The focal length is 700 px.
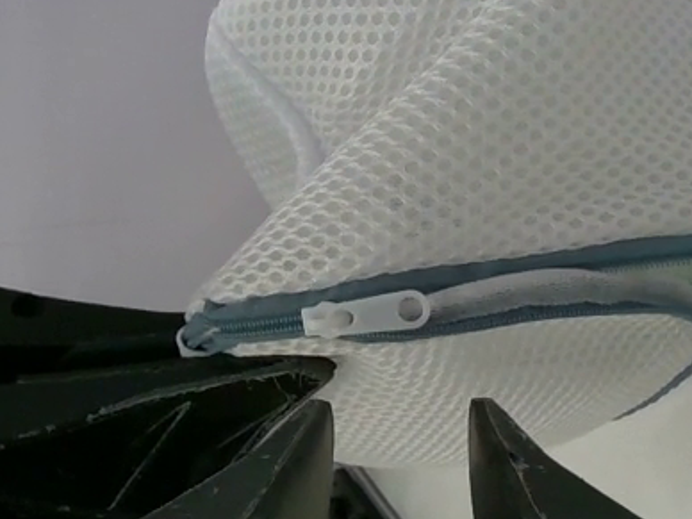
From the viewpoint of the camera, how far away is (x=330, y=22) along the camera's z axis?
17.7 centimetres

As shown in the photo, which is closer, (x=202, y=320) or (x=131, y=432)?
(x=202, y=320)

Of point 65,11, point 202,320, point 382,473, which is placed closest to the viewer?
point 202,320

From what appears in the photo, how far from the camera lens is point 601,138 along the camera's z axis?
154 millimetres

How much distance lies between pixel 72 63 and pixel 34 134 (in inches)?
3.09

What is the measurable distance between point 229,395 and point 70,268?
0.625 meters

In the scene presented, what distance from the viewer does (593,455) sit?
314mm

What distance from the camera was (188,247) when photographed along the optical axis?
2.578 feet

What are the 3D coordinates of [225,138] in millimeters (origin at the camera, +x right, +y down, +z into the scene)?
(-127, -128, 777)

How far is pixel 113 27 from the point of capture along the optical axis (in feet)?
2.383

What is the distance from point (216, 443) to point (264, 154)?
0.279 feet

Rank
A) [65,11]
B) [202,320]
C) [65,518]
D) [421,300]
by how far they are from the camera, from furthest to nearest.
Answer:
[65,11]
[65,518]
[202,320]
[421,300]

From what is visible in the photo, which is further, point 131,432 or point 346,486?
point 346,486

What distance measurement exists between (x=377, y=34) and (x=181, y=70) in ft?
2.038

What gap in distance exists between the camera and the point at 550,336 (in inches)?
6.57

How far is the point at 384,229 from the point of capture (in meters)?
0.151

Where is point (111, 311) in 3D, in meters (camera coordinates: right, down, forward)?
(-0.063, 0.014, 0.196)

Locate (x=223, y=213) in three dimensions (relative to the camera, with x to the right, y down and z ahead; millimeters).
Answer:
(-132, -50, 791)

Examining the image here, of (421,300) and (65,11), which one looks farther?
(65,11)

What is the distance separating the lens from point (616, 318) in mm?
161

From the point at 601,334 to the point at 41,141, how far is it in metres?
0.677

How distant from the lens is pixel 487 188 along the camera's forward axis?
0.500 ft

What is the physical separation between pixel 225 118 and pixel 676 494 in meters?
0.221
